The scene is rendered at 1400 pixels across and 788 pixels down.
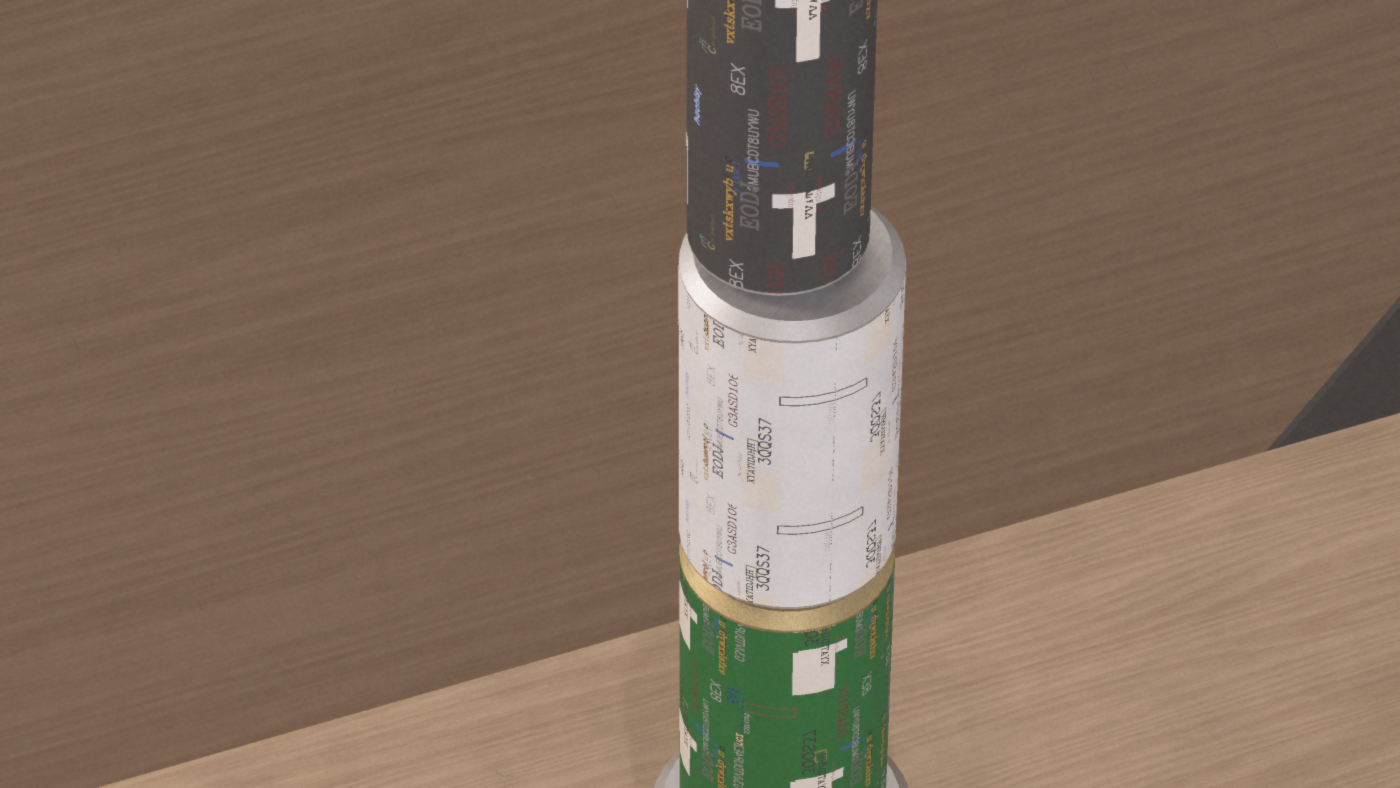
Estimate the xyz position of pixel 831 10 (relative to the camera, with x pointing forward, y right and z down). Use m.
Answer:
(1.522, 0.036, -0.105)

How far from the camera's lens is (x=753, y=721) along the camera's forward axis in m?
1.712

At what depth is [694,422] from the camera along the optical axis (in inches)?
64.59

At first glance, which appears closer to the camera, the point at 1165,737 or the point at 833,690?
the point at 833,690

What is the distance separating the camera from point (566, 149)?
130.91 inches

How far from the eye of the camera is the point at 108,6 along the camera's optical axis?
341.5cm

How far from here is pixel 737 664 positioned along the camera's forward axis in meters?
1.696

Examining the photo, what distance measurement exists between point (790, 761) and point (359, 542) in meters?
1.394

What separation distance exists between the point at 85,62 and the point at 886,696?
5.654ft

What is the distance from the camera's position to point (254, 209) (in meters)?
3.288

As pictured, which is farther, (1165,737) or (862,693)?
(1165,737)

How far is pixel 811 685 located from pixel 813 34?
255 millimetres

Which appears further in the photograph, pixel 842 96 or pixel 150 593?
pixel 150 593

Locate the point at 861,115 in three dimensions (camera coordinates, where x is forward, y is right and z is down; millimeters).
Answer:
(1562, 45, -78)

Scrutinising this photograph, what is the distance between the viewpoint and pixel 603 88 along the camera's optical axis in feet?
11.033

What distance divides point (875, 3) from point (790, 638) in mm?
230

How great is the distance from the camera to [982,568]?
190.6 cm

